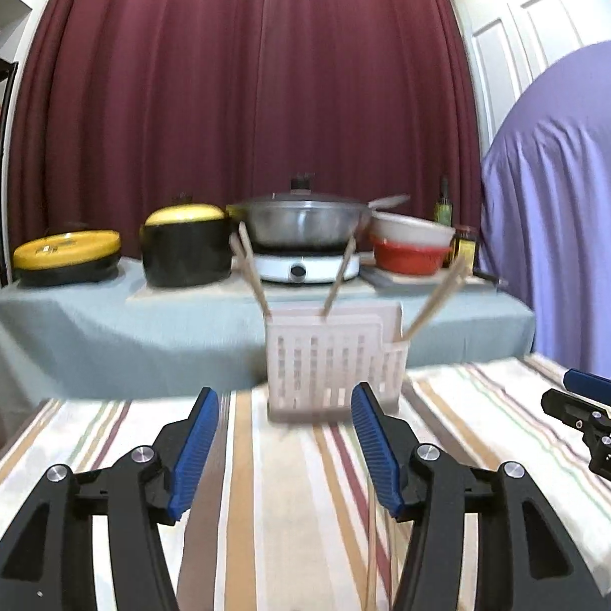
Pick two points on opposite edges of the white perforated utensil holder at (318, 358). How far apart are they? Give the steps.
Real size ≈ 14.0 cm
Edge pixels: (335, 306), (340, 412)
Apparent size = sqrt((340 - 335)^2 + (412 - 306)^2) = 106 px
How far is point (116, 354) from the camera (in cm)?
50.1
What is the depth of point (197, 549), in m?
0.20
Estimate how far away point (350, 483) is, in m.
0.29
